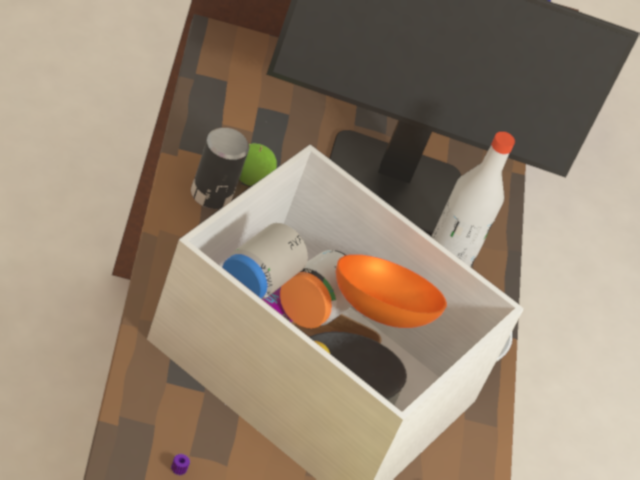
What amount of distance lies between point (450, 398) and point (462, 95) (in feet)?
1.725

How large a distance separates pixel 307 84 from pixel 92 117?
1.133 metres

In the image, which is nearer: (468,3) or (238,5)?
(468,3)

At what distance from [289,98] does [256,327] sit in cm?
69.3

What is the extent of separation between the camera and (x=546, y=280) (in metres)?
4.195

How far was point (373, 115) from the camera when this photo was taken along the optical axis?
333.9 cm

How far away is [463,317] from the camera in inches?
113.76

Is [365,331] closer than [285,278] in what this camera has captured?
No

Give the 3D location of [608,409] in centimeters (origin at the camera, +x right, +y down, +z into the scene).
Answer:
(58.0, 34.1, 399.6)

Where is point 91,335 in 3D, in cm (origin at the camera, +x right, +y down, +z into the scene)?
(-43.3, 18.1, 376.9)

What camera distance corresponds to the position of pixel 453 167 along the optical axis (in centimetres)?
329.1

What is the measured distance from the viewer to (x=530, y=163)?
10.315ft

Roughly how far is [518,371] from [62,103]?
110.0cm

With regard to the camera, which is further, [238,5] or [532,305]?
[532,305]

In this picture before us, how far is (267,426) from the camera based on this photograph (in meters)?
2.810

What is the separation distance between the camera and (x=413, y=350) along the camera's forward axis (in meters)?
2.990

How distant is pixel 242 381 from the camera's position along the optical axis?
279.5 centimetres
